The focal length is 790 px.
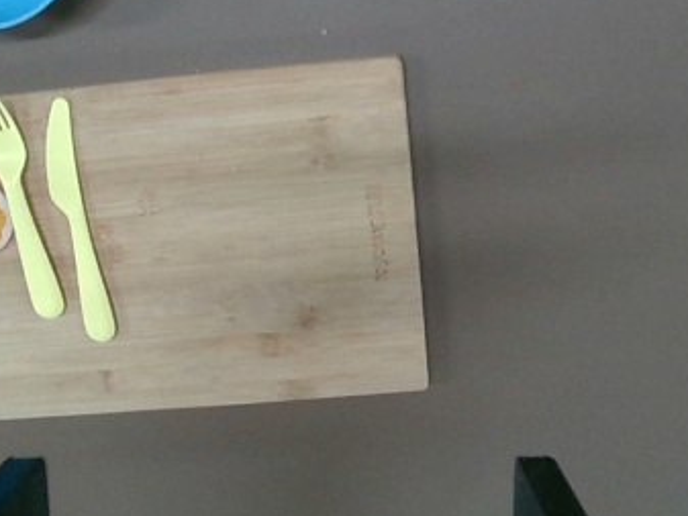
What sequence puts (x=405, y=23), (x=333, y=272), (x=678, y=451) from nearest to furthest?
(x=405, y=23) → (x=333, y=272) → (x=678, y=451)

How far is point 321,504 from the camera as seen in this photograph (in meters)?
0.627

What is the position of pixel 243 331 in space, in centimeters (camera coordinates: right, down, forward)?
(-7.1, 5.1, 57.0)

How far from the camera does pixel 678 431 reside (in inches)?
23.52

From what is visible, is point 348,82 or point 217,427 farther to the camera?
point 217,427

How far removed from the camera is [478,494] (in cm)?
61.9

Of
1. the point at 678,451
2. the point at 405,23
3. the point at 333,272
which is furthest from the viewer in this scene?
the point at 678,451

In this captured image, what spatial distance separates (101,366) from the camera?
22.90 inches

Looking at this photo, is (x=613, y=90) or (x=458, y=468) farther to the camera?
(x=458, y=468)

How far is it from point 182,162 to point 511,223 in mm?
229

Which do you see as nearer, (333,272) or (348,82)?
(348,82)

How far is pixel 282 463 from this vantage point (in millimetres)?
616

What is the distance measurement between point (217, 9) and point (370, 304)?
0.228 meters

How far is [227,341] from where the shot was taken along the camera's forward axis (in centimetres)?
57.2

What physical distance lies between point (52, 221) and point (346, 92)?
0.727 feet

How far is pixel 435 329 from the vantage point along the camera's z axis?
0.577 metres

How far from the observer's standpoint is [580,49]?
510 millimetres

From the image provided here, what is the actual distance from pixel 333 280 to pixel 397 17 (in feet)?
0.605

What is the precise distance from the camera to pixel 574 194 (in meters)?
0.542

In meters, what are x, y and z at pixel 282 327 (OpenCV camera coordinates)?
(-0.043, 0.048, 0.568)

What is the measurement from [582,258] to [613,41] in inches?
5.88

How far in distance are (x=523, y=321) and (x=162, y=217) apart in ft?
0.869

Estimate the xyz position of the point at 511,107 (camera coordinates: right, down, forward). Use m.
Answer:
(0.112, -0.101, 0.524)
